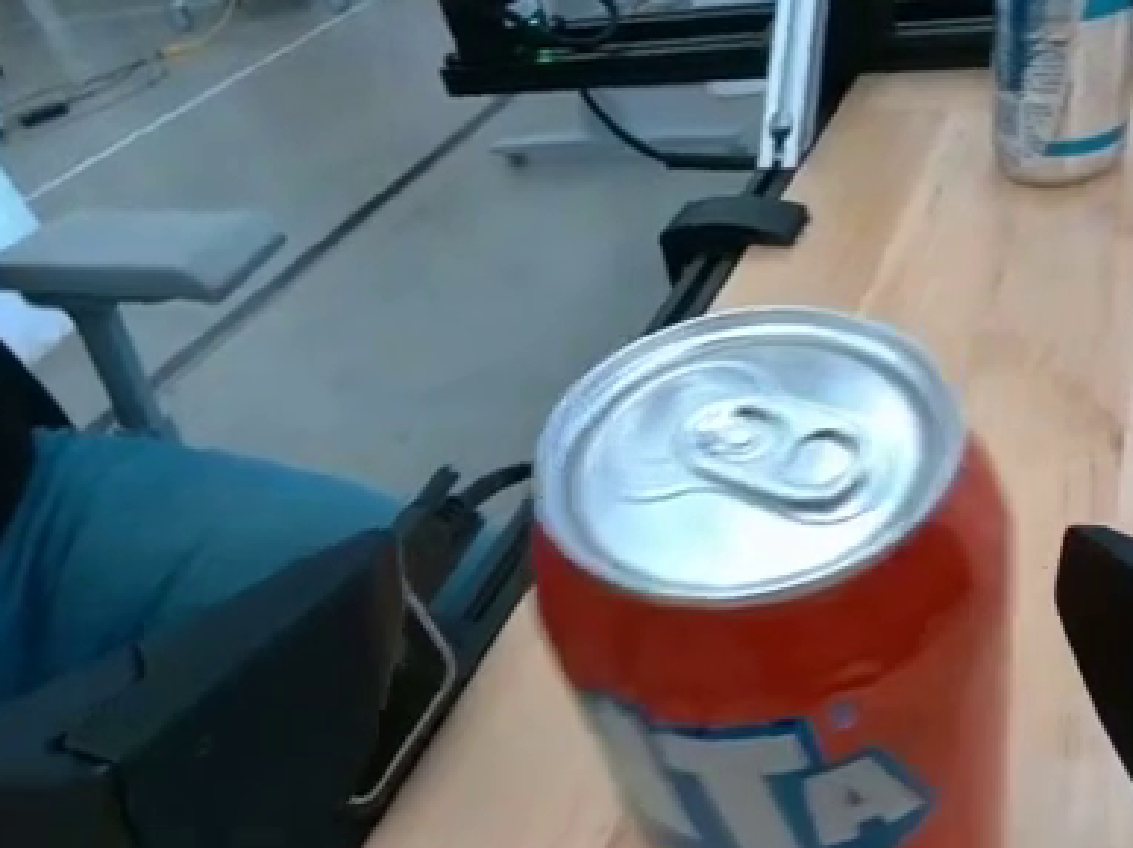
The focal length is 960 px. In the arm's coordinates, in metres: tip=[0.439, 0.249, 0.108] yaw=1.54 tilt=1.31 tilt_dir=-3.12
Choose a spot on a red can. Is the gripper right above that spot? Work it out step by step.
Red can: at (767, 556)
Spot straight below the gripper: (743, 560)
Offset right in the image ≈ 0.003 m
Offset up in the image ≈ -0.002 m
Image right, in the arm's axes = (cos(yaw), sin(yaw)) = (cos(1.54), sin(1.54)) = (0.031, 1.000)
Image up, in the arm's axes = (-sin(yaw), cos(yaw)) = (-1.000, 0.031)
Move = offset right × image right + offset up × image up = 0.003 × (0.031, 1.000) + (-0.002) × (-1.000, 0.031) = (0.002, 0.003) m
New position = tip + move = (0.439, 0.249) + (0.002, 0.003) = (0.441, 0.252) m
Distance to move = √(0.002² + 0.003²) = 0.004 m
Lined up (within 0.02 m)? 0.004 < 0.02, so yes
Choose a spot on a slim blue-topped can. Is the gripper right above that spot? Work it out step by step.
Slim blue-topped can: at (1066, 104)
Spot straight below the gripper: (743, 560)
Offset right in the image ≈ 0.135 m
Offset up in the image ≈ 0.280 m
Image right, in the arm's axes = (cos(yaw), sin(yaw)) = (cos(1.54), sin(1.54)) = (0.031, 1.000)
Image up, in the arm's axes = (-sin(yaw), cos(yaw)) = (-1.000, 0.031)
Move = offset right × image right + offset up × image up = 0.135 × (0.031, 1.000) + 0.280 × (-1.000, 0.031) = (-0.276, 0.144) m
New position = tip + move = (0.439, 0.249) + (-0.276, 0.144) = (0.163, 0.393) m
Distance to move = √((-0.276)² + 0.144²) = 0.311 m
Lined up (within 0.02 m)? 0.311 ≥ 0.02, so no
